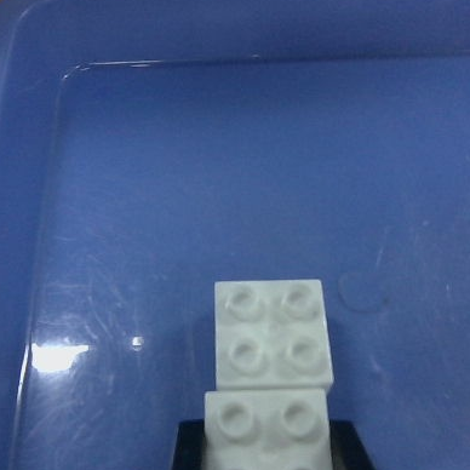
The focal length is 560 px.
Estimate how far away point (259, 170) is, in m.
0.214
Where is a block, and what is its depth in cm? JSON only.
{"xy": [271, 322], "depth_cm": 16.1}
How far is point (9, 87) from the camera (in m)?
0.203
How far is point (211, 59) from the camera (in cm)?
24.3
